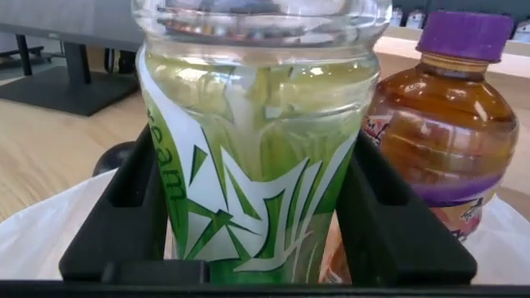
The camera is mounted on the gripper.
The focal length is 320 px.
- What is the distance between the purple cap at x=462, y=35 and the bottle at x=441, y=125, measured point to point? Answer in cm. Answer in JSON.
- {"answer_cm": 3.8}
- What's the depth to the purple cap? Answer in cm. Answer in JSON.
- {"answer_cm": 12.8}
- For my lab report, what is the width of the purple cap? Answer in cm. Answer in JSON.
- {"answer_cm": 1.8}
